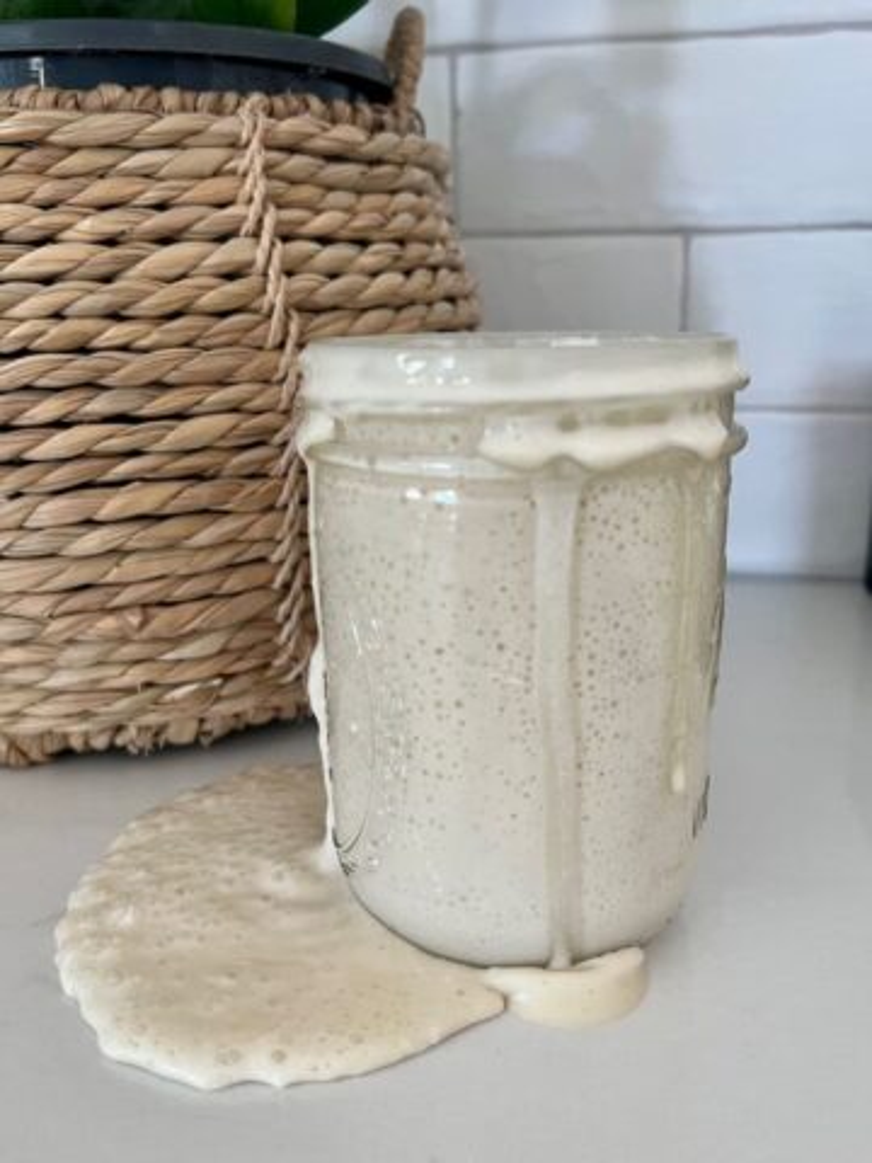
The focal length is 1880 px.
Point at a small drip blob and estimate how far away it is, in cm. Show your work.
Pixel: (575, 989)
Endpoints: (485, 982), (645, 982)
Span in pixels = 645 − 485 = 160 px
Physical span ≈ 3.2 cm
Depth = focal length × physical span / span in pixels = 1880 × 3.2 / 160 = 37.6 cm
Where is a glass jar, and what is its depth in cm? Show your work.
Pixel: (519, 626)
Endpoints: (514, 960), (519, 335)
Span in pixels = √((519 − 514)² + (960 − 335)²) = 625 px
Physical span ≈ 12.2 cm
Depth = focal length × physical span / span in pixels = 1880 × 12.2 / 625 = 36.7 cm
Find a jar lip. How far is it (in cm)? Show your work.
Pixel: (512, 367)
Endpoints: (303, 371), (739, 367)
Span in pixels = √((739 − 303)² + (371 − 367)²) = 436 px
Physical span ≈ 8.2 cm
Depth = focal length × physical span / span in pixels = 1880 × 8.2 / 436 = 35.4 cm
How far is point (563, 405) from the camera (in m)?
0.349
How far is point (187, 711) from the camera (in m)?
0.482
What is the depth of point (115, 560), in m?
0.455
